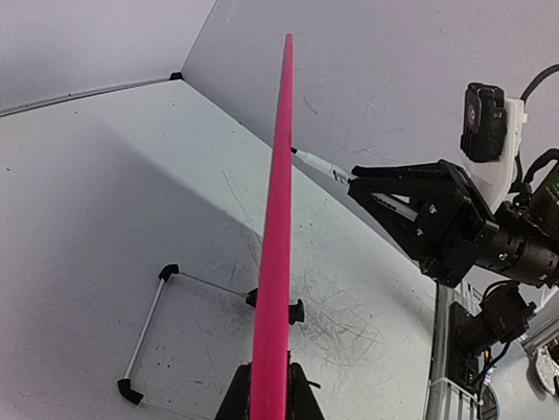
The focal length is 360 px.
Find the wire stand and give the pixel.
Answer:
(152,306)

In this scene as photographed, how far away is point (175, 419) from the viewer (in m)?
0.266

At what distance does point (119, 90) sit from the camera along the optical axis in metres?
0.610

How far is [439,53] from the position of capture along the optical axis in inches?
21.63

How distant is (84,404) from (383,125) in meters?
0.631

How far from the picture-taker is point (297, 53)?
65.1 centimetres

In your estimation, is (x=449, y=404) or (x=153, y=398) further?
(x=449, y=404)

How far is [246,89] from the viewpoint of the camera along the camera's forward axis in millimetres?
718

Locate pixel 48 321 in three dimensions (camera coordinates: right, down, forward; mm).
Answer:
(-206, 102, 262)

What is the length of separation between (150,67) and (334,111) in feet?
1.271

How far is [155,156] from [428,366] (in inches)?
20.76

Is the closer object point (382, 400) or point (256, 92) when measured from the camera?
point (382, 400)

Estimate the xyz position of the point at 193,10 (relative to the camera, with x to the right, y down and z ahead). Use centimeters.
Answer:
(-17.5, -40.6, 63.5)

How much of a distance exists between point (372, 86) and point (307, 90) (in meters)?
0.129

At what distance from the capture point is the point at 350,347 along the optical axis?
438mm

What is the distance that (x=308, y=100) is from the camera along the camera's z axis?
2.230 ft

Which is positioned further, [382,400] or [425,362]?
[425,362]

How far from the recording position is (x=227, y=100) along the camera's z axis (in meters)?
0.744
